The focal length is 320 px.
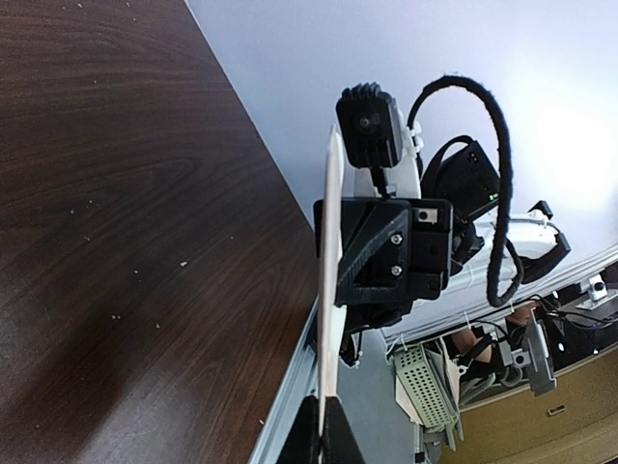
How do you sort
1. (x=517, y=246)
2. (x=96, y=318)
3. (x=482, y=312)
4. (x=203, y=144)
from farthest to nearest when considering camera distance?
(x=482, y=312) → (x=203, y=144) → (x=517, y=246) → (x=96, y=318)

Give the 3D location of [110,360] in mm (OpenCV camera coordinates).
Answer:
(-152, 87, 195)

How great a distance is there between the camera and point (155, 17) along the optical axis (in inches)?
16.07

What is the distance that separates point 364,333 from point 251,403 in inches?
16.23

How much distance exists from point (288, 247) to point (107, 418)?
389 millimetres

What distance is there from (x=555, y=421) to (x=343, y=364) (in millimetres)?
2572

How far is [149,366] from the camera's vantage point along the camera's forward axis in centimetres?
22.3

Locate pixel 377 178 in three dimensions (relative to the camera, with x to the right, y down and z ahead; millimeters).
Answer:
(41, -44, 221)

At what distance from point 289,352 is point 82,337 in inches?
10.75

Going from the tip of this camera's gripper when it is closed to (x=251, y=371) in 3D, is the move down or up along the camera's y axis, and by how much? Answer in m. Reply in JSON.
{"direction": "down", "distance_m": 0.088}

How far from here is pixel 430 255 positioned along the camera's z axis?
21.4 centimetres

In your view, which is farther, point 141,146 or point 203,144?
point 203,144

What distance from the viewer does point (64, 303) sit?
0.178 meters

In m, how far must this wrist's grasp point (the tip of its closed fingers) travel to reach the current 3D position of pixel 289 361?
0.327

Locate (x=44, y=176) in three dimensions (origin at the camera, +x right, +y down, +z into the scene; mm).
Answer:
(-214, -51, 190)

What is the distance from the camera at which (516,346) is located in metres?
0.736

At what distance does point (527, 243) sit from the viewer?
14.86 inches

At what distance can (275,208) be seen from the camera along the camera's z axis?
54.8 centimetres

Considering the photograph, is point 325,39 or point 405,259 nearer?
point 405,259

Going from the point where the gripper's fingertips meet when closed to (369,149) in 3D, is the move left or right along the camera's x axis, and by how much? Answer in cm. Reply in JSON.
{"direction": "right", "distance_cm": 3.2}

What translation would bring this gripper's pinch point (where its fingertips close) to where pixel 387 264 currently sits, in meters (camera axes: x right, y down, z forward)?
(0.044, -0.038, 0.114)

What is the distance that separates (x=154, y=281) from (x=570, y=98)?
79.2 cm

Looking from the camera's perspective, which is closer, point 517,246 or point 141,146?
point 141,146

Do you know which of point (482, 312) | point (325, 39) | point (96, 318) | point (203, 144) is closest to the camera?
point (96, 318)

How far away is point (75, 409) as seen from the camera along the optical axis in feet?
0.501

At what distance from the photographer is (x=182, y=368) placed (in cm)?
25.3

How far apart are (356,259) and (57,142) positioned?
0.263m
